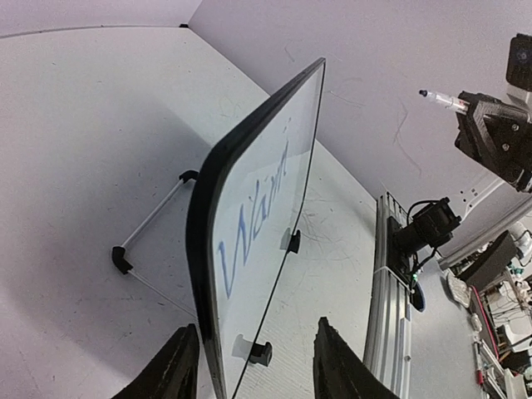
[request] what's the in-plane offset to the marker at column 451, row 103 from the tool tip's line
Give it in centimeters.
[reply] Right by 14.9 centimeters; up by 7.5 centimeters
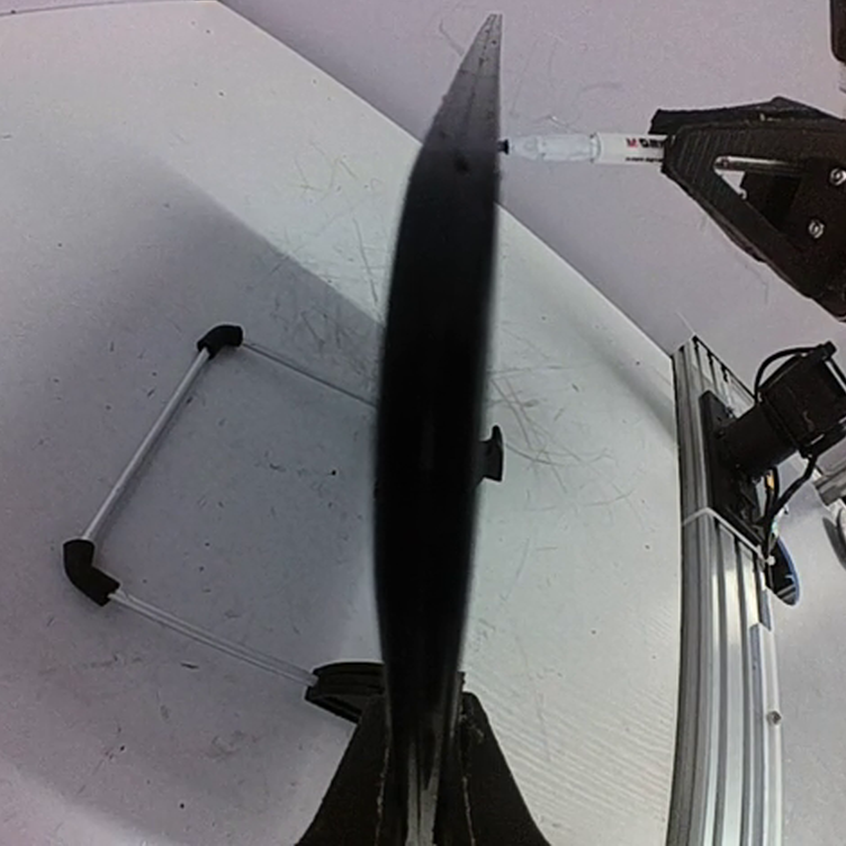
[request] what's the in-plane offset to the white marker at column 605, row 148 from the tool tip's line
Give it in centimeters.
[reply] Right by 5.7 centimeters; up by 8.3 centimeters
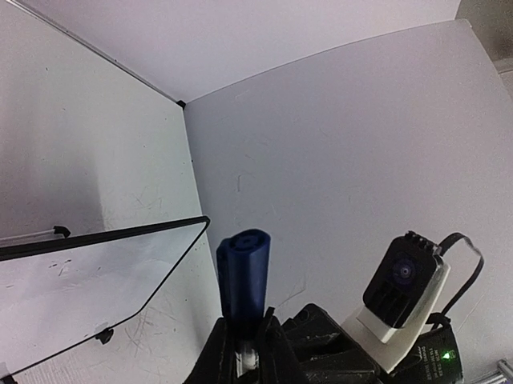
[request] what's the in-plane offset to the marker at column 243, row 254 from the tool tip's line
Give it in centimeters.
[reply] Left by 0.2 centimeters; up by 3.8 centimeters
